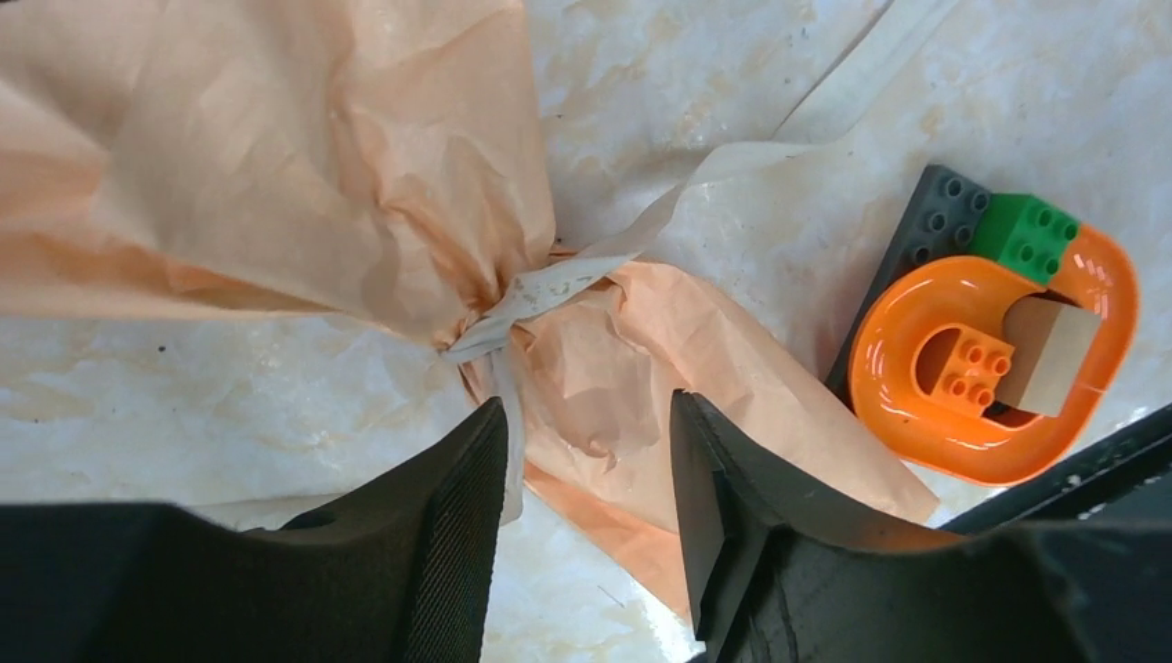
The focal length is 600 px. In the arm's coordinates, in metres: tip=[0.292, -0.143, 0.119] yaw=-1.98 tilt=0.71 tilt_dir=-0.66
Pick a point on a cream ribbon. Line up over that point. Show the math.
Cream ribbon: pixel (832, 109)
Where the gripper would land: (570, 371)
Error right in the image ≈ 0.123 m
Error up in the image ≈ 0.093 m
Image right, in the arm's axes = (cos(yaw), sin(yaw)) = (cos(-1.98), sin(-1.98)) = (-0.398, -0.917)
Image up, in the arm's axes = (-sin(yaw), cos(yaw)) = (0.917, -0.398)
Move = error right × image right + error up × image up = 0.123 × (-0.398, -0.917) + 0.093 × (0.917, -0.398) = (0.036, -0.150) m
Target = tip + move = (0.292, -0.143) + (0.036, -0.150) = (0.328, -0.293) m
Distance to move = √(0.036² + (-0.150)²) = 0.154 m
Already lined up (within 0.02 m)? 0.154 ≥ 0.02, so no
